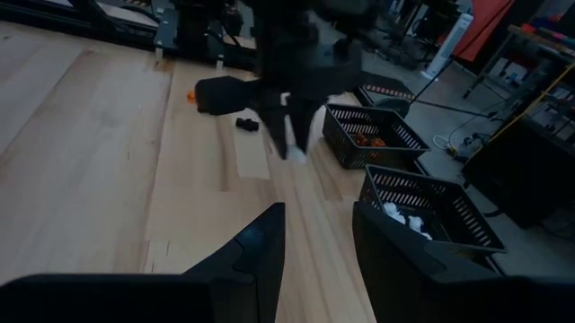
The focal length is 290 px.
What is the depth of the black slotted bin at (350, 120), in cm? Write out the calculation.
Actual size ≈ 16.6 cm
Edges: (324, 134), (425, 144)
Apparent size = sqrt((425 - 324)^2 + (144 - 134)^2) = 101 px
Distance = focal length * actual size / apparent size = 290 * 16.6 / 101 = 47.7 cm
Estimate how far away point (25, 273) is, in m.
0.213
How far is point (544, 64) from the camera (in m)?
2.487
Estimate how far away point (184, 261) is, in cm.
25.8
